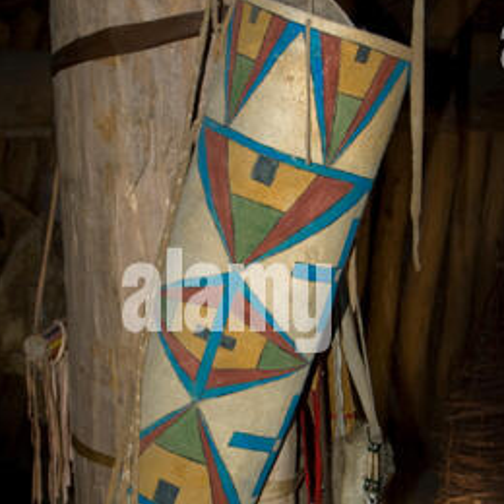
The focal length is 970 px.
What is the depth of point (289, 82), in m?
0.754
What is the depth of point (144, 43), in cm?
83.9
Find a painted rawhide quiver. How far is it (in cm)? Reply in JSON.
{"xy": [245, 347], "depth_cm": 80.5}
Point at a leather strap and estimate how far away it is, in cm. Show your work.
Location: (126, 39)
Opposite edges: (51, 61), (202, 18)
Apparent size = √((202 - 51)² + (61 - 18)²) = 157 px
True size ≈ 13.6 cm
Distance from the camera = focal length · true size / apparent size = 970 · 13.6 / 157 = 84.0 cm
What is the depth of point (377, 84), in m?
0.762
